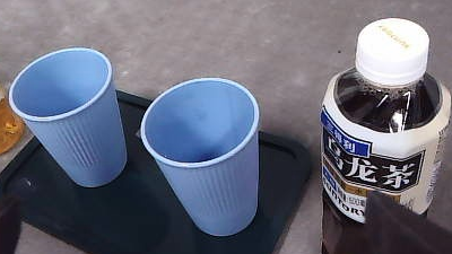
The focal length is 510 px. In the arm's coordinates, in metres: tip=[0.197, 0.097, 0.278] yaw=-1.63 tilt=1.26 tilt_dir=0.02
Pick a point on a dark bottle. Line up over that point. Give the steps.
Dark bottle: at (383, 158)
Going straight down, the gripper lands: below the image
Error right in the image ≈ 0.070 m
Error up in the image ≈ 0.086 m
Image right, in the arm's axes = (cos(yaw), sin(yaw)) = (cos(-1.63), sin(-1.63)) = (-0.059, -0.998)
Image up, in the arm's axes = (-sin(yaw), cos(yaw)) = (0.998, -0.059)
Move = error right · image right + error up · image up = 0.070 · (-0.059, -0.998) + 0.086 · (0.998, -0.059) = (0.082, -0.075) m
Target = tip + move = (0.197, 0.097) + (0.082, -0.075) = (0.279, 0.022) m
Distance to move = √(0.082² + (-0.075)²) = 0.111 m
Lined up to begin with (within 0.02 m)? 0.111 ≥ 0.02, so no
